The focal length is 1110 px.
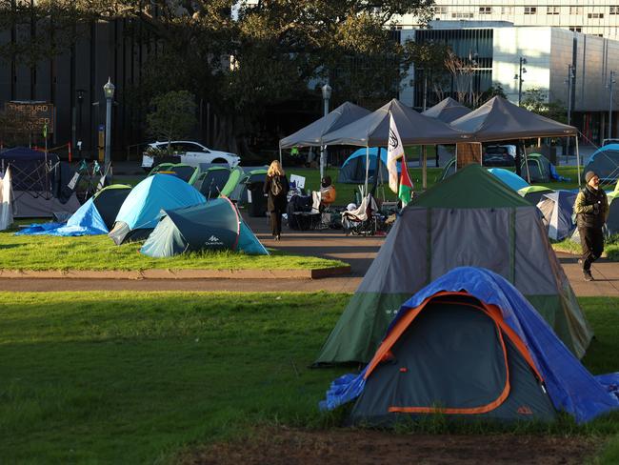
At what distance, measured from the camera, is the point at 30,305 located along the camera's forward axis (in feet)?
51.4

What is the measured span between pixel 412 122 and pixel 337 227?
11.1 ft

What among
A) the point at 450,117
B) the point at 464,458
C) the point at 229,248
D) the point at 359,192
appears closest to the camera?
the point at 464,458

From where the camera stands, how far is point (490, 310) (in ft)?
28.7

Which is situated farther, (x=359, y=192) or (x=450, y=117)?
(x=450, y=117)

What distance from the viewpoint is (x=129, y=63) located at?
71.4 m

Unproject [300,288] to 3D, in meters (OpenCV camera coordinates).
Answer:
(-0.14, 0.88, 17.53)

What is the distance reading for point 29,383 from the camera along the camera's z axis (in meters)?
10.5

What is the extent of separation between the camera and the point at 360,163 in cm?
4638

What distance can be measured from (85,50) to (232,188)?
1342 inches

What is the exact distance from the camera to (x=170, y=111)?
5766 centimetres

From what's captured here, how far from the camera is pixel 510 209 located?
11.5 metres

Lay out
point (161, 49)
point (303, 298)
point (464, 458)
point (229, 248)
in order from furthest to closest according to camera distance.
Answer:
point (161, 49) → point (229, 248) → point (303, 298) → point (464, 458)

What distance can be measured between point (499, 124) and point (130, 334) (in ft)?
62.8

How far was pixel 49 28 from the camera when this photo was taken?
187ft

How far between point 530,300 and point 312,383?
2.60 metres

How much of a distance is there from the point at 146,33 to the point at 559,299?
59.0 meters

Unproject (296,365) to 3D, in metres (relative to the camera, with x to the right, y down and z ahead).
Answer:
(-0.13, 1.36, 11.30)

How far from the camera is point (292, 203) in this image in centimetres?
2772

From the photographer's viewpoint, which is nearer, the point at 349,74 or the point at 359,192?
the point at 359,192

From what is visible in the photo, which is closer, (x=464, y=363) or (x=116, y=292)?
(x=464, y=363)

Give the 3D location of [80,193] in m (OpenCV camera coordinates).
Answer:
(-6.89, -1.16, 33.25)

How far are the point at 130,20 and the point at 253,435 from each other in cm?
6271
